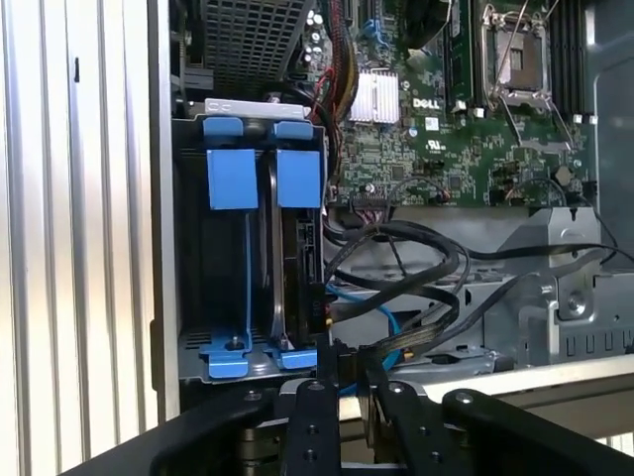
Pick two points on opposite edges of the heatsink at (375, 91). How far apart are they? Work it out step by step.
True span ≈ 4.4 cm
Opposite edges: (374, 122), (377, 70)
Apparent span = √((377 - 374)² + (122 - 70)²) = 52 px
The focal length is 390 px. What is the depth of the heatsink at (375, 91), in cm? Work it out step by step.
Distance = focal length × true span / apparent span = 390 × 4.4 / 52 = 33.0 cm
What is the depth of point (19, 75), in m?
0.287
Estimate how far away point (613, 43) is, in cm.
38.6
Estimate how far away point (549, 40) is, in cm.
39.0
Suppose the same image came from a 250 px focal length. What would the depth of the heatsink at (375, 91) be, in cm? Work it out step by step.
Distance = focal length × true span / apparent span = 250 × 4.4 / 52 = 21.2 cm
